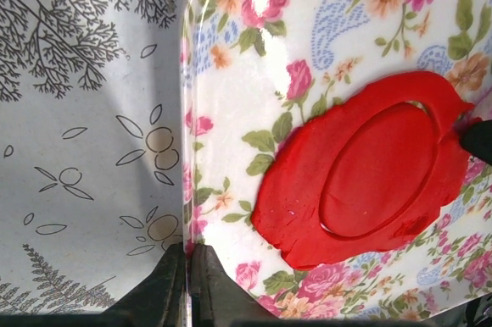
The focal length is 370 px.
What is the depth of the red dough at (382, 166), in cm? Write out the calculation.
Physical span ≈ 10.3 cm
Opposite edges: (265, 239), (453, 123)
Span in the image = √((453 − 265)² + (239 − 123)²) = 221 px
Distance = focal length × physical span ÷ span in the image = 370 × 10.3 ÷ 221 = 17.2 cm
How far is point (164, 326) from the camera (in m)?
0.066
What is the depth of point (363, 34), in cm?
12.7
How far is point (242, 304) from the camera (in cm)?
8.3
